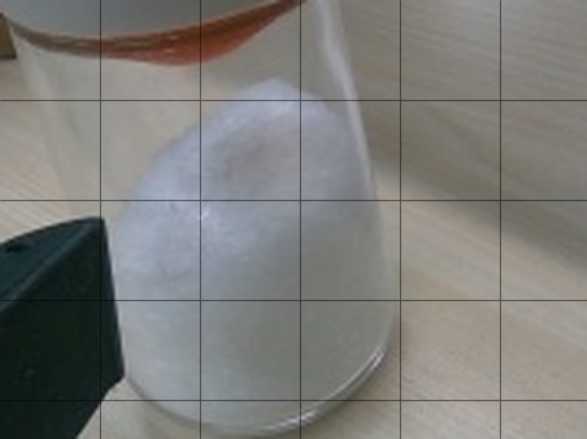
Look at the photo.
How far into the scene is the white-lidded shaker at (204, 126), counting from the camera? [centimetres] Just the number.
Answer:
10.4
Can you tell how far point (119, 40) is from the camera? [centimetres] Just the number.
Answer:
9.2
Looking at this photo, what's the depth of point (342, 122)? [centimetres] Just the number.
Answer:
11.9
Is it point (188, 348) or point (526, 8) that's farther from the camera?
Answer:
point (526, 8)
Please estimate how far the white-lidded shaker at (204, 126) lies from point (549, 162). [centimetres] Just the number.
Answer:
13.3
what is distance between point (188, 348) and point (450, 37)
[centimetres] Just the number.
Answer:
18.0
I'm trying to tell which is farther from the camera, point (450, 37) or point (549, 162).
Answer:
point (450, 37)
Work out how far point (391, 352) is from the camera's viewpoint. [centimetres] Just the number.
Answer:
16.1
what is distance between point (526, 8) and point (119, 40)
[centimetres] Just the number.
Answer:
22.5
